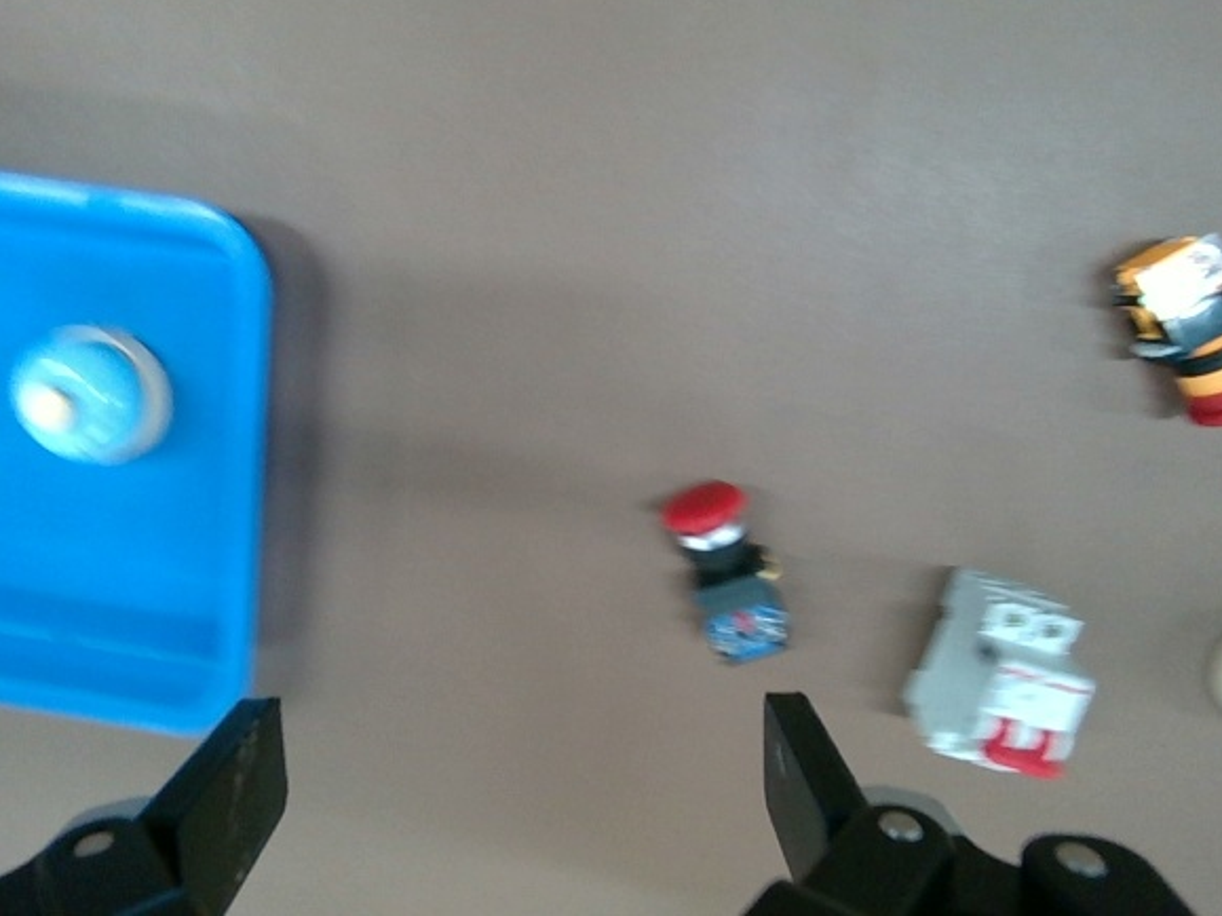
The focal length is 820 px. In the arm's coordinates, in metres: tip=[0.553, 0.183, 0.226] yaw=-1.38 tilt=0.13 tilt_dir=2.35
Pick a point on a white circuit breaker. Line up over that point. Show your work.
White circuit breaker: pixel (997, 695)
Going straight down, the gripper lands at: (602, 447)
Gap right in the picture ≈ 0.164 m
Gap up in the picture ≈ -0.088 m
Picture right, in the arm's axes = (cos(yaw), sin(yaw)) = (cos(-1.38), sin(-1.38)) = (0.190, -0.982)
Picture up, in the arm's axes = (-sin(yaw), cos(yaw)) = (0.982, 0.190)
Move = gap right × picture right + gap up × picture up = 0.164 × (0.190, -0.982) + (-0.088) × (0.982, 0.190) = (-0.055, -0.178) m
Goal = tip + move = (0.553, 0.183) + (-0.055, -0.178) = (0.498, 0.005) m
Length of the move = √((-0.055)² + (-0.178)²) = 0.186 m
Lined up before moving (within 0.02 m)? 0.186 ≥ 0.02, so no
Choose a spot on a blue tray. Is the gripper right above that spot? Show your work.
Blue tray: pixel (68, 587)
Going straight down, the gripper lands at: (602, 447)
Gap right in the picture ≈ -0.283 m
Gap up in the picture ≈ -0.080 m
Picture right, in the arm's axes = (cos(yaw), sin(yaw)) = (cos(-1.38), sin(-1.38)) = (0.190, -0.982)
Picture up, in the arm's axes = (-sin(yaw), cos(yaw)) = (0.982, 0.190)
Move = gap right × picture right + gap up × picture up = -0.283 × (0.190, -0.982) + (-0.080) × (0.982, 0.190) = (-0.132, 0.263) m
Goal = tip + move = (0.553, 0.183) + (-0.132, 0.263) = (0.421, 0.446) m
Length of the move = √((-0.132)² + 0.263²) = 0.294 m
Lined up (within 0.02 m)? 0.294 ≥ 0.02, so no
